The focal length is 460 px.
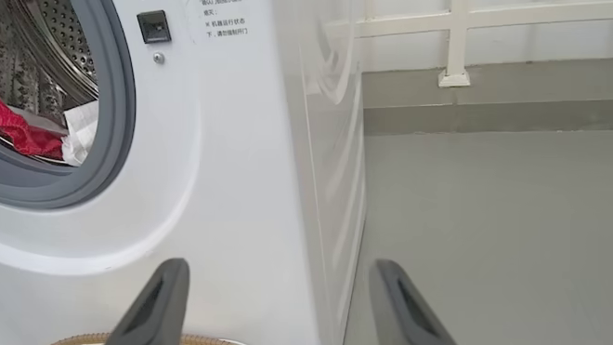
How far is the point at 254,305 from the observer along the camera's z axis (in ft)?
1.449

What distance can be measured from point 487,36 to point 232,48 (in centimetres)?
98.8

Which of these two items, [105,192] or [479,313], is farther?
[479,313]

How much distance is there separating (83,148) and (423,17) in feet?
2.699

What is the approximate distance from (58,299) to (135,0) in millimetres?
375

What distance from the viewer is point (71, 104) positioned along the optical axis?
64.7cm

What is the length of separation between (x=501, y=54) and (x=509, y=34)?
47 mm

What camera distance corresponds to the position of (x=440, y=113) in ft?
3.466

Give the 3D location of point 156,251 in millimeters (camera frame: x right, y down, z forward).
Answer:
(-146, 77, 426)

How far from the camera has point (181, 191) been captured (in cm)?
39.4

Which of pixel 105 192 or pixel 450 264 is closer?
pixel 105 192

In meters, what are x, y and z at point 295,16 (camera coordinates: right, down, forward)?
(-0.009, -0.113, 0.338)

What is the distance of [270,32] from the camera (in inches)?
11.62

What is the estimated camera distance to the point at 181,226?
0.402m

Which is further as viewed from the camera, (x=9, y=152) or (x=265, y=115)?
(x=9, y=152)

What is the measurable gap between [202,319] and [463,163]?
2.252ft

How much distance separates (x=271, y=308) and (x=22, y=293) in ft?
1.048

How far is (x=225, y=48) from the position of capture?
305 millimetres

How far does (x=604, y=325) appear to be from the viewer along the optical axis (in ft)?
1.983

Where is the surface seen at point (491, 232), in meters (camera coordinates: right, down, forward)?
(0.304, 0.102, 0.783)

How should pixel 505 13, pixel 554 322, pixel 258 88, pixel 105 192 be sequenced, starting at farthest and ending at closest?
pixel 505 13 → pixel 554 322 → pixel 105 192 → pixel 258 88

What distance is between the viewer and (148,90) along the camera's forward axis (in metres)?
0.354

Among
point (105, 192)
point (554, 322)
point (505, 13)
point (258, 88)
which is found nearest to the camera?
point (258, 88)
